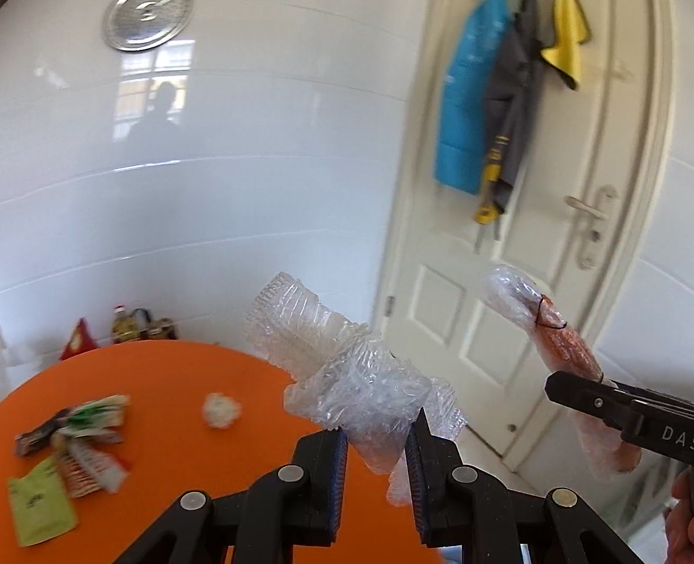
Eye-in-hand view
[INFO] farther one between the spot at (303, 156) and the spot at (377, 327): the spot at (377, 327)
[INFO] farther one between the spot at (404, 123) and the paper ball at (220, 411): the spot at (404, 123)
[INFO] farther one between the spot at (203, 286) and the orange tabletop at (172, 381): the spot at (203, 286)
[INFO] farther one between the spot at (546, 431) and the spot at (623, 152): the spot at (546, 431)
[INFO] lens-to-spot at (124, 430) distance: 0.275 m
